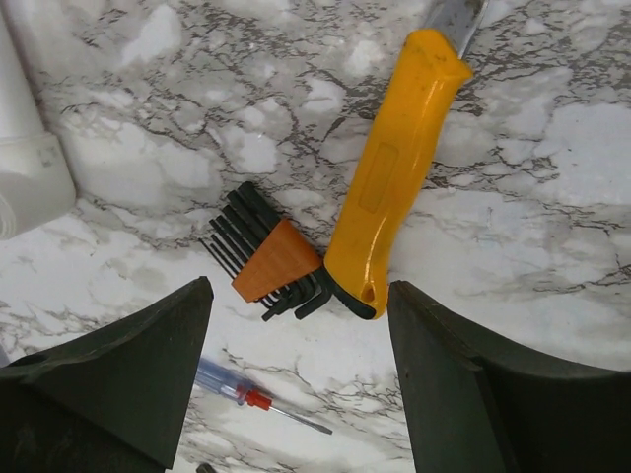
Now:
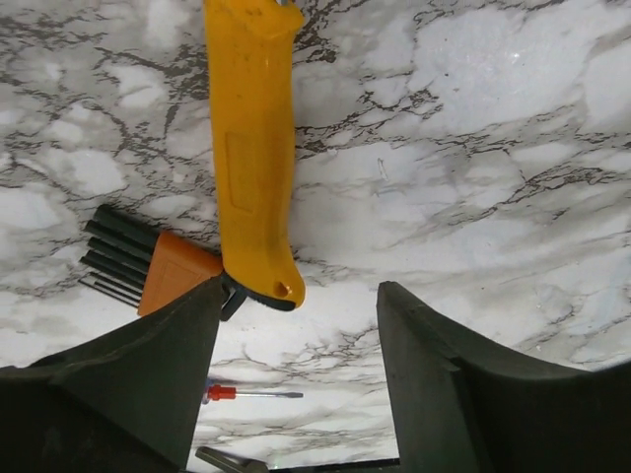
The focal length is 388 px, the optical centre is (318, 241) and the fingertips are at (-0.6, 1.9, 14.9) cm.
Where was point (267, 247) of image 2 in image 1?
[373, 251]
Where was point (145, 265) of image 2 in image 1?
[258, 242]
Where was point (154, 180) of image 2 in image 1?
[297, 173]
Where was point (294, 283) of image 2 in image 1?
[381, 293]
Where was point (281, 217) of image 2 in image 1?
[395, 229]
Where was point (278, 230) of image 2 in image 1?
[388, 239]
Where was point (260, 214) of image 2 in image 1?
[380, 218]
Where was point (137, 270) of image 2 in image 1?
[249, 245]
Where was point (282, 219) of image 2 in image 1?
[394, 231]
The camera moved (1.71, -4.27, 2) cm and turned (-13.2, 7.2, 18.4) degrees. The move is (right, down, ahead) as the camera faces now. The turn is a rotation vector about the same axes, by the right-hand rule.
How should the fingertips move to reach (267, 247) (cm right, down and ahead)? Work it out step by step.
In image 1: (373, 251)
Lens distortion: small
Without the rotation = (373, 251) rotated by (13.2, -7.2, -18.4) degrees = (311, 152)
Parallax in y = 152 - 247 = -95 px
Pixels from centre = 152 - 241 = -89 px
Depth = (focal length × move down - pixels from centre × move ahead) / parallax = (388 × (-4.27) - (-89) × 2) / (-95) = (-1656.76 - (-178)) / (-95) = -1478.76 / (-95) = 15.6 cm
Right of the camera = (x - centre x) × depth / focal length = (267 - 318) × 15.6 / 388 = -2.1 cm
Down from the camera = (y - centre y) × depth / focal length = (247 - 241) × 15.6 / 388 = 0.2 cm
From the fingertips = (right, down, depth) - fingertips = (-2.1, 0.2, 15.6) - (-0.6, 1.9, 14.9) = (-1.5, -1.7, 0.7) cm
Is that point where the fingertips would close? no
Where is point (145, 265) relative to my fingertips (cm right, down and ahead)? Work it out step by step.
In image 1: (258, 242)
Lens distortion: small
Without the rotation = (258, 242) rotated by (13.2, -7.2, -18.4) degrees = (195, 180)
Parallax in y = 180 - 265 = -85 px
Pixels from centre = 180 - 241 = -61 px
Depth = (focal length × move down - pixels from centre × move ahead) / parallax = (388 × (-4.27) - (-61) × 2) / (-85) = (-1656.76 - (-122)) / (-85) = -1534.76 / (-85) = 18.1 cm
Right of the camera = (x - centre x) × depth / focal length = (145 - 318) × 18.1 / 388 = -8.1 cm
Down from the camera = (y - centre y) × depth / focal length = (265 - 241) × 18.1 / 388 = 1.1 cm
From the fingertips = (right, down, depth) - fingertips = (-8.1, 1.1, 18.1) - (-0.6, 1.9, 14.9) = (-7.5, -0.8, 3.2) cm
Is that point where the fingertips would close? no
